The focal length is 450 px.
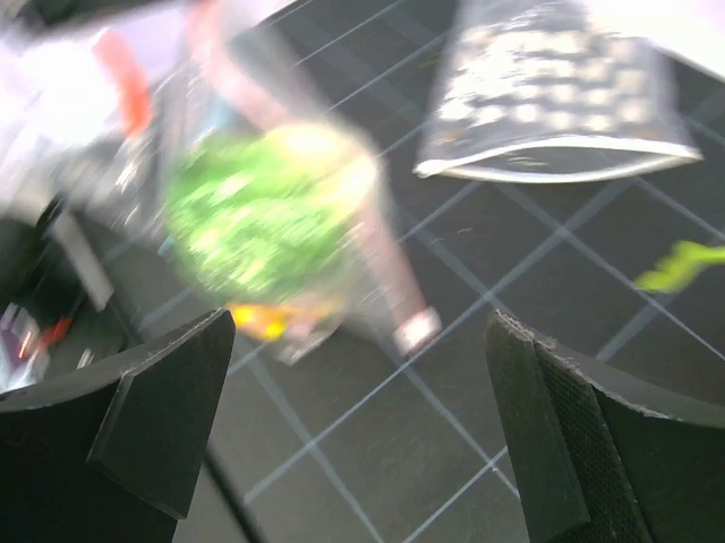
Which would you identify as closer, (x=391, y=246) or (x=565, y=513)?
(x=565, y=513)

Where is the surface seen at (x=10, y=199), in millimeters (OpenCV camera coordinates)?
(-375, -76, 465)

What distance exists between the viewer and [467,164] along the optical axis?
19.54 inches

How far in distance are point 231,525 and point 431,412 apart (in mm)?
191

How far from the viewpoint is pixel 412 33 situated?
2.031 ft

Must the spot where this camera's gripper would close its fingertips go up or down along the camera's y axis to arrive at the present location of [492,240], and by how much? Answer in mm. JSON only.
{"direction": "up", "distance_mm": 50}

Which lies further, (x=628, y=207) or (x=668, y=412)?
(x=628, y=207)

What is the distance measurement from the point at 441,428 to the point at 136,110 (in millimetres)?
472

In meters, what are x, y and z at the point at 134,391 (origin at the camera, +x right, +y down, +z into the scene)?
(-0.046, 0.024, 0.088)

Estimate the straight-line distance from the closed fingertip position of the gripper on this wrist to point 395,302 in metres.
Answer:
0.292

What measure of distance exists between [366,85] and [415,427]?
1.410ft

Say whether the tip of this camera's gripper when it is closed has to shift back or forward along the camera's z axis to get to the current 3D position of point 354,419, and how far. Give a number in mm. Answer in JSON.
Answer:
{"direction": "forward", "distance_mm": 243}

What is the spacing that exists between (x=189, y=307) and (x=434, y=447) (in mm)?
280

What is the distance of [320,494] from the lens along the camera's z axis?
36.8cm

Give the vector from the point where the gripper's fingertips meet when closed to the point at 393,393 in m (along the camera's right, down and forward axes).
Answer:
(0.029, 0.092, 0.250)

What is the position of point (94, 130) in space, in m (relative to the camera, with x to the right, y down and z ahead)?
(-0.295, -0.154, 0.480)

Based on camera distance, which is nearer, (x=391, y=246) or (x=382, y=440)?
(x=382, y=440)

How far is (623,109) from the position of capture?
1.625ft

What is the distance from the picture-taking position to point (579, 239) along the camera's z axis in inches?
17.66

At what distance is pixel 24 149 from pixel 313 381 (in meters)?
0.379

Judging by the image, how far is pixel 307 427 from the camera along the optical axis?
39.4 cm

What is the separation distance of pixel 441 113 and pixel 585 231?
0.711ft

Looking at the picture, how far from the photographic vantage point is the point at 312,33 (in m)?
0.643

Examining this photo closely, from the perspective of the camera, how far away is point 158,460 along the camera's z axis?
98mm

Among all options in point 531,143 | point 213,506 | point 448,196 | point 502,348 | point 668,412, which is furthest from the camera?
point 448,196

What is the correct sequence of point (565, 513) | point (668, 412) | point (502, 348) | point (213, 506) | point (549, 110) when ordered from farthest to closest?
point (549, 110), point (213, 506), point (502, 348), point (565, 513), point (668, 412)

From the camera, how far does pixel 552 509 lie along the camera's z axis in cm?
9.7
